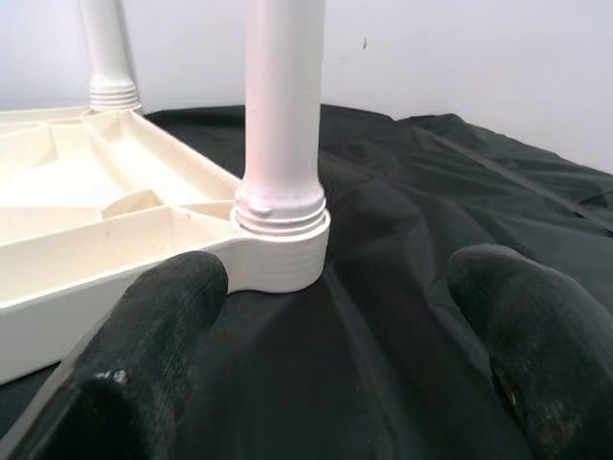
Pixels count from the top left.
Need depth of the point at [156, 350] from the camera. Depth: 6.3 cm.
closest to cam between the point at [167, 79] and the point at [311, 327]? The point at [311, 327] is closer to the camera.
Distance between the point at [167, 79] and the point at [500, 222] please Around 36.6 cm, point to point.
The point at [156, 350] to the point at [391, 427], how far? About 9.1 cm, straight-line.
